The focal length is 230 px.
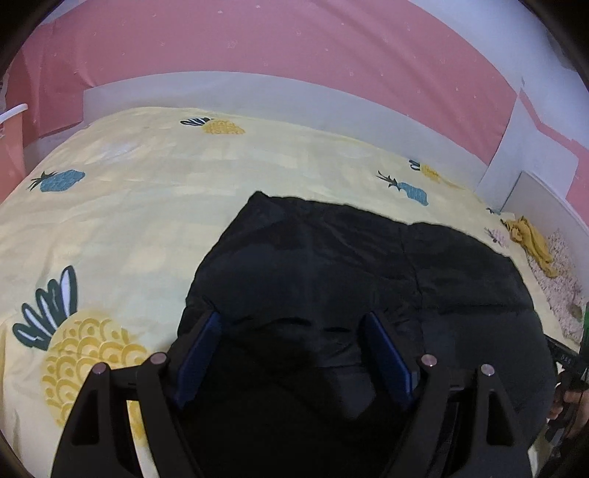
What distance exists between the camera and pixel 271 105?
57.4cm

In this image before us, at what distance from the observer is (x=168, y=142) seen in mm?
394

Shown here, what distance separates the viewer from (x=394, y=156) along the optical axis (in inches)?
26.49

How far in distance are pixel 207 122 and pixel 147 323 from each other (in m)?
0.55

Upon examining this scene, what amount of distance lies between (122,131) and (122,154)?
0.15m

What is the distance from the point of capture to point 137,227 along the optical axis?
0.22 m

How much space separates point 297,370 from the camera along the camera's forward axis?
106mm

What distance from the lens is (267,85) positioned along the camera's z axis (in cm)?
52.8

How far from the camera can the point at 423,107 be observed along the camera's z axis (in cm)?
56.6

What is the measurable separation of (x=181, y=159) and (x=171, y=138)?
116 millimetres

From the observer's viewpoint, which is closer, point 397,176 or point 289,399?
point 289,399

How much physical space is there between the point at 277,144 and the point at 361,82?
36.2 cm

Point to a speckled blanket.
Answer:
[560,272]

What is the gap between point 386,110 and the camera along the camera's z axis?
587 millimetres

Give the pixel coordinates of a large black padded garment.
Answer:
[361, 265]

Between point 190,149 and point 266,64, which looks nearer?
point 190,149

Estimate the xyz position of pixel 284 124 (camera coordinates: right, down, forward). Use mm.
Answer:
(-20, -380, 602)

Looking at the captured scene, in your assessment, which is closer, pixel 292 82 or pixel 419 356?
pixel 419 356

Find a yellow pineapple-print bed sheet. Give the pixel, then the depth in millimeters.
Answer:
(147,206), 245 millimeters

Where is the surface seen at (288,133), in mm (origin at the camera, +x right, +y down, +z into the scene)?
(-8, -328, 565)
